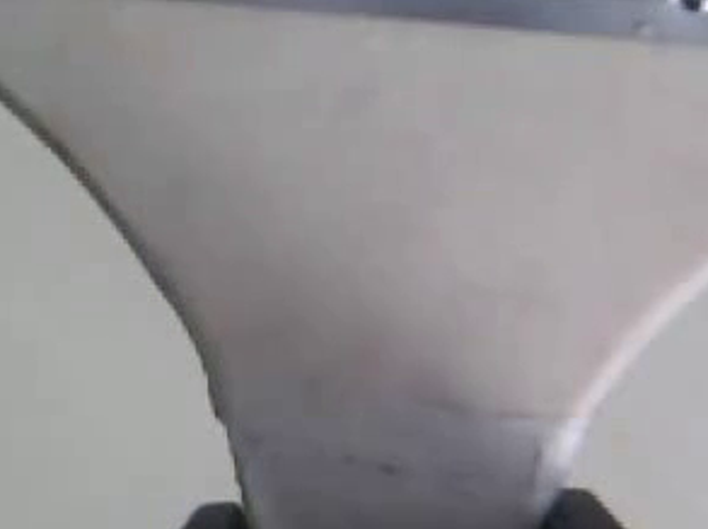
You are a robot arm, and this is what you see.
Input: Could you estimate how far the spot at x=109, y=42 is from the camera in cm?
Output: 9.2 cm
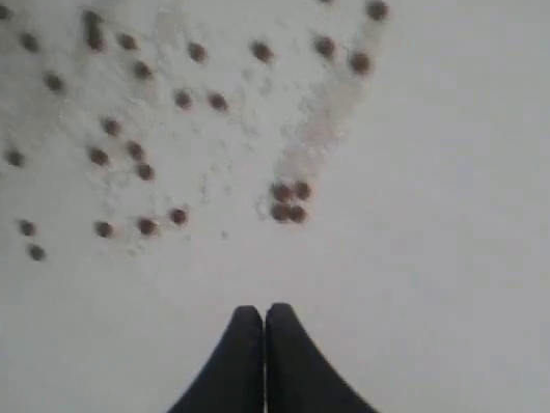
Input: Could you estimate how far the spot at x=431, y=117 is from the camera in cm?
Output: 23.9 cm
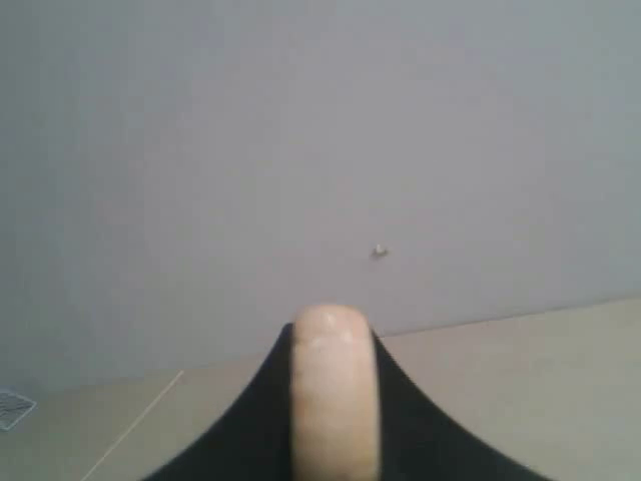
Input: Could you estimate how far the spot at x=353, y=20 is from the camera in cm?
Output: 48.9 cm
